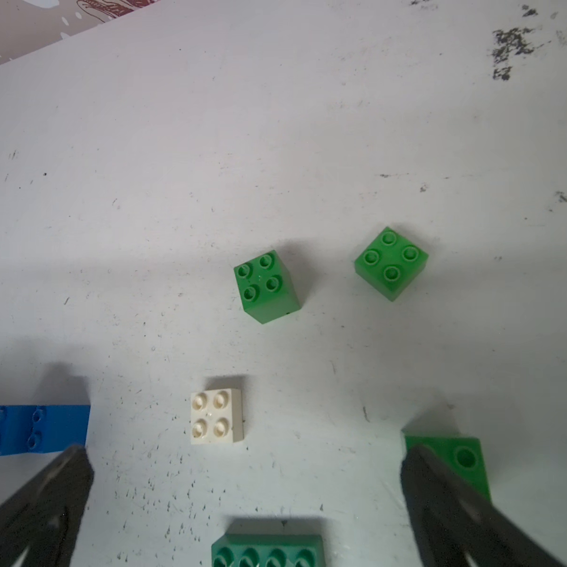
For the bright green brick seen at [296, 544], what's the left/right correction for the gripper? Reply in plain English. My estimate is 2.8 centimeters right.
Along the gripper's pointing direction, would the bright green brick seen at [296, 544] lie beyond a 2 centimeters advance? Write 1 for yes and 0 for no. 1
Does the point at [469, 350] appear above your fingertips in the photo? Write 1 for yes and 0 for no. 1.
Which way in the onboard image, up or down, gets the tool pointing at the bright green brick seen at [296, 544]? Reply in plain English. Down, in the image.
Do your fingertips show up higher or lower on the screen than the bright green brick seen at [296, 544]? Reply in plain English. In the image, the fingertips appear higher than the bright green brick seen at [296, 544].
